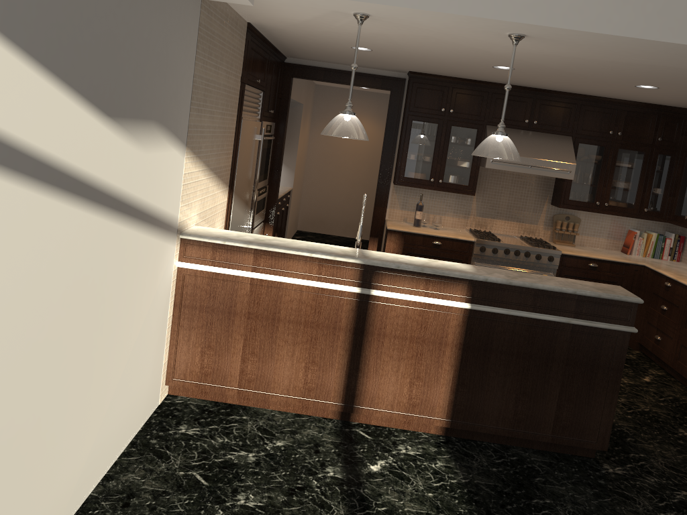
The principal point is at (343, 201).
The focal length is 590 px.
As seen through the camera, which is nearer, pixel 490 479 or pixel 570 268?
pixel 490 479

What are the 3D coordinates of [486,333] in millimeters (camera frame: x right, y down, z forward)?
(883, 818, 3669)

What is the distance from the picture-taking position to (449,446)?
3689 mm

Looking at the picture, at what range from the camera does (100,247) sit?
253 centimetres

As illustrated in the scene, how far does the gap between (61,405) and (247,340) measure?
4.81 feet

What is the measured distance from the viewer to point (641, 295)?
6.26 m

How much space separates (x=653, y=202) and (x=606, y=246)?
2.36 ft

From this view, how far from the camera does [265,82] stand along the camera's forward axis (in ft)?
18.9

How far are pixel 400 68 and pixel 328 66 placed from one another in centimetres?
92

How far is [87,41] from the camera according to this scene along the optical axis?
7.11ft

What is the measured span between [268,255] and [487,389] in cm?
161

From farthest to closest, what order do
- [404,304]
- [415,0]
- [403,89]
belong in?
[403,89], [404,304], [415,0]

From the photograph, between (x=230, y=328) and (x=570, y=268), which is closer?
(x=230, y=328)

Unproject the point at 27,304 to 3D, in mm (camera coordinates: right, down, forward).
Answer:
(-1072, 348, 2011)

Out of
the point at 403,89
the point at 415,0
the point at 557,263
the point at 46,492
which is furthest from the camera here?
the point at 403,89

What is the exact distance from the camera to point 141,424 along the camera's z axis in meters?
3.42

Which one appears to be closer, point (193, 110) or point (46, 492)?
point (46, 492)

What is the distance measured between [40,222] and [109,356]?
102 cm

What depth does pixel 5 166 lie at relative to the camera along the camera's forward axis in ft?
5.83

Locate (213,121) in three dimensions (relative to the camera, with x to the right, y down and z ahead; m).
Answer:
(-0.89, -0.55, 4.06)

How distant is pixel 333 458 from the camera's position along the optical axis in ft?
11.1

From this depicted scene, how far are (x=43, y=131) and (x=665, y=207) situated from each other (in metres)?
6.42

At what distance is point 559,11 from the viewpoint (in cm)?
335
